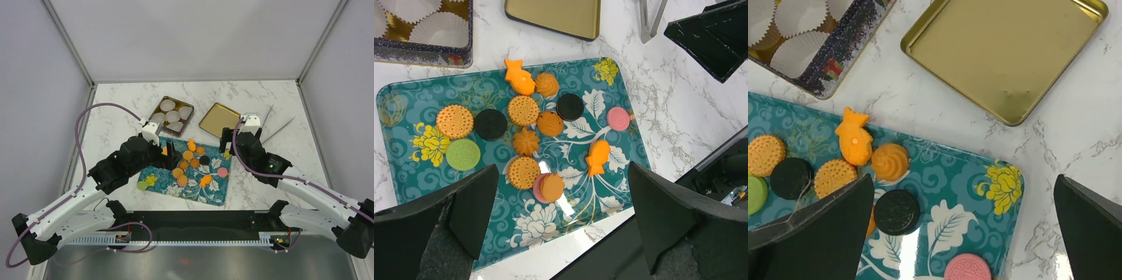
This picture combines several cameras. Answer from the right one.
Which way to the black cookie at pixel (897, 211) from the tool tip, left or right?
left
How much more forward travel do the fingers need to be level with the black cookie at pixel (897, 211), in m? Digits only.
0.074
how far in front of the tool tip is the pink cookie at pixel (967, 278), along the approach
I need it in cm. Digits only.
1.6
